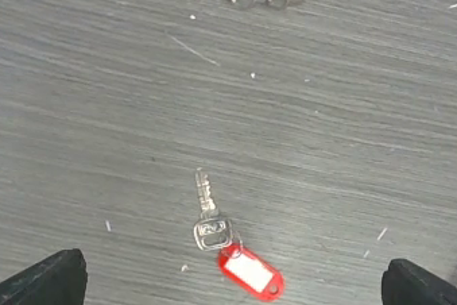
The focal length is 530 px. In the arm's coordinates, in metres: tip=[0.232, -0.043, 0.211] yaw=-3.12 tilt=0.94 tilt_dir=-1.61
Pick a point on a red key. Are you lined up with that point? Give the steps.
Red key: pixel (237, 262)
Where the gripper would land if it went straight down: (210, 247)
Gap right in the picture ≈ 0.018 m
Gap up in the picture ≈ -0.009 m
Picture right, in the arm's axes = (cos(yaw), sin(yaw)) = (cos(-3.12), sin(-3.12)) = (-1.000, -0.022)
Picture up, in the arm's axes = (-sin(yaw), cos(yaw)) = (0.022, -1.000)
Move = gap right · picture right + gap up · picture up = 0.018 · (-1.000, -0.022) + (-0.009) · (0.022, -1.000) = (-0.018, 0.009) m
Target = tip + move = (0.232, -0.043) + (-0.018, 0.009) = (0.214, -0.034) m
Distance to move = √((-0.018)² + 0.009²) = 0.02012 m
Lined up (within 0.02 m)? 0.02012 ≥ 0.02, so no
